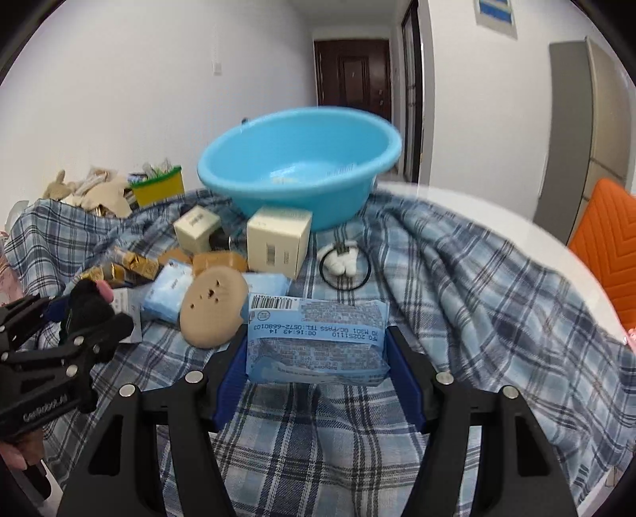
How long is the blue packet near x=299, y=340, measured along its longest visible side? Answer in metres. around 0.061 m
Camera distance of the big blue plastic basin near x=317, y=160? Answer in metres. around 0.463 m
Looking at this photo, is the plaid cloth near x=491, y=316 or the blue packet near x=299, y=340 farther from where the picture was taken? the plaid cloth
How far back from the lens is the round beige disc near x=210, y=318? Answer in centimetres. around 19.6 cm
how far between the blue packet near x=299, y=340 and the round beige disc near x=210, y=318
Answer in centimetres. around 12.7 cm
